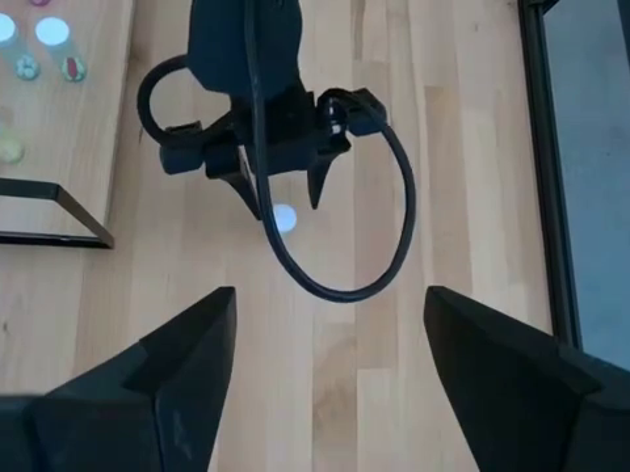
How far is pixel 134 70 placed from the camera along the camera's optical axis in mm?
461

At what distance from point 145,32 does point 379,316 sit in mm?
419

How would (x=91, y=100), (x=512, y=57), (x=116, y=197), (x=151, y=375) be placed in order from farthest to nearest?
(x=512, y=57) > (x=116, y=197) > (x=91, y=100) > (x=151, y=375)

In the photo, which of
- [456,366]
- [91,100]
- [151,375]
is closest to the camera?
[151,375]

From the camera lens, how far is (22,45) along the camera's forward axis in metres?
0.352

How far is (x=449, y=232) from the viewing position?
1.693ft

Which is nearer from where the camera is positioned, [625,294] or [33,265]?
[33,265]

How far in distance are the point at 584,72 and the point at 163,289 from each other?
203.3 centimetres

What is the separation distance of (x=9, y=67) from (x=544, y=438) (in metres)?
0.495

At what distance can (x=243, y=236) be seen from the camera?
45.6 cm

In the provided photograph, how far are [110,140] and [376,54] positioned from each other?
0.338 meters

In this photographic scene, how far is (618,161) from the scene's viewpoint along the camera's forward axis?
1.781m

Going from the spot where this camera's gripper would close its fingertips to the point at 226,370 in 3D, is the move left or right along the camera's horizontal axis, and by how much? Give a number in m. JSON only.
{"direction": "left", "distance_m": 0.023}

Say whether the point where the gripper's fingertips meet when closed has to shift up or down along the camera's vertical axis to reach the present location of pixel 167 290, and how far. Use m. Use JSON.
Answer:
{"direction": "down", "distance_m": 0.038}

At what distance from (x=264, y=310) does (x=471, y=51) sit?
43.5 cm

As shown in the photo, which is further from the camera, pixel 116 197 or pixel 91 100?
pixel 116 197

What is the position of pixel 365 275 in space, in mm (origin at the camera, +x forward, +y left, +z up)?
(481, -55, -45)

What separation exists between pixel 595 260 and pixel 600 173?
35.8cm

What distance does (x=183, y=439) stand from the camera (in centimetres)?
6.7

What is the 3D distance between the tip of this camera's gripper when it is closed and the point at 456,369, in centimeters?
3.4

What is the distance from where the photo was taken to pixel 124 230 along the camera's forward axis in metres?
0.427

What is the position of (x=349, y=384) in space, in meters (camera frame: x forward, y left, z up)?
(0.453, -0.036, -0.157)

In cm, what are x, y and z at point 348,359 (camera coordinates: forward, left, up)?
(45.8, -3.5, -13.2)

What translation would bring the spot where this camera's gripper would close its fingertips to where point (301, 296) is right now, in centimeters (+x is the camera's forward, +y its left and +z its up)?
(34.9, 1.9, -4.7)

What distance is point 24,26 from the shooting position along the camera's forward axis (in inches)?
15.56

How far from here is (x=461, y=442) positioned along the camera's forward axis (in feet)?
1.544

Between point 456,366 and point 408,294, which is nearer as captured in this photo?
point 456,366
